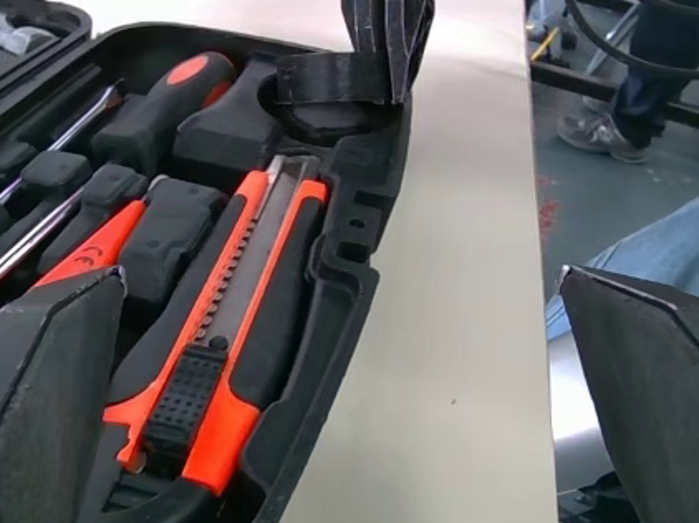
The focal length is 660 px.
Which sits in front relative to the camera, the orange-and-black utility knife seen at 227,353 or pixel 128,57? Return JSON.
Answer: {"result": "orange-and-black utility knife seen at 227,353"}
I'm wondering how far the orange-and-black utility knife seen at 227,353 is from pixel 128,57. Use centimetres. Return JSON.
Answer: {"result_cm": 18.4}
For this image, determine the depth of pixel 330,110. Use centimetres. Return JSON.
Answer: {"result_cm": 26.1}
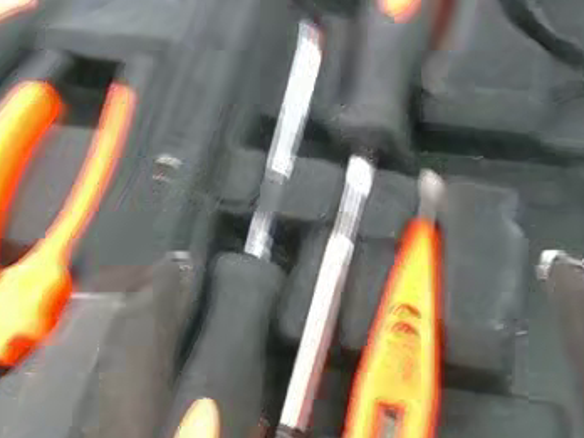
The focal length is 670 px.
Which sits in front relative to the camera, pixel 81,356 or pixel 52,170? Return JSON.
Answer: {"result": "pixel 81,356"}
I'm wondering how far pixel 168,213 is from pixel 0,307. Use centimetres. Return JSON.
Answer: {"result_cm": 4.8}
For this image, determine the depth of pixel 401,373. Use centimetres. Return JSON.
Answer: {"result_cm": 14.4}
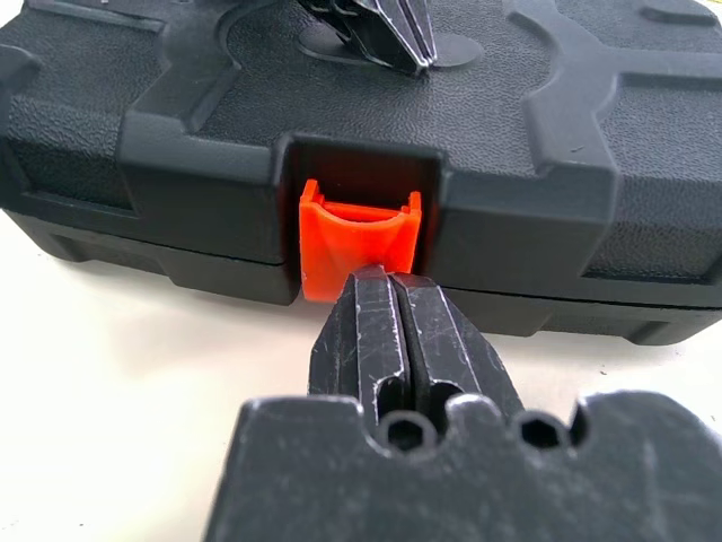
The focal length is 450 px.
Which sits in front relative to the camera, pixel 112,271 or the small orange latch seen at 359,235? Return JSON.
Answer: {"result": "small orange latch seen at 359,235"}
I'm wondering how far pixel 128,518 is from the small orange latch seen at 359,235. Use centimetres. Return JSON.
Answer: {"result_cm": 8.8}
For this image, determine the depth of pixel 64,228. Use centimetres. Return JSON.
Answer: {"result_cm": 12.4}
